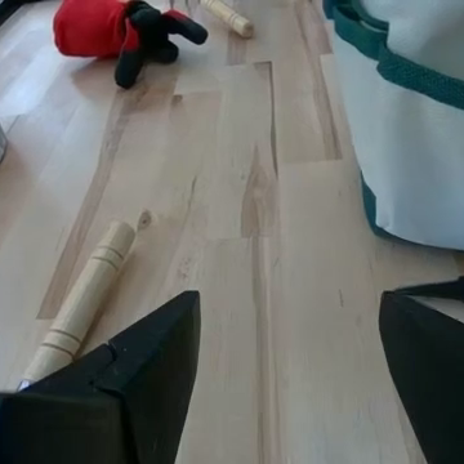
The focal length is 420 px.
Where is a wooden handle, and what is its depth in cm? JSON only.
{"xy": [59, 347], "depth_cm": 19.0}
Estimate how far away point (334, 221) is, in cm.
24.0
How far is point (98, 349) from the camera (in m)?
0.073
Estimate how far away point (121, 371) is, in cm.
6.5
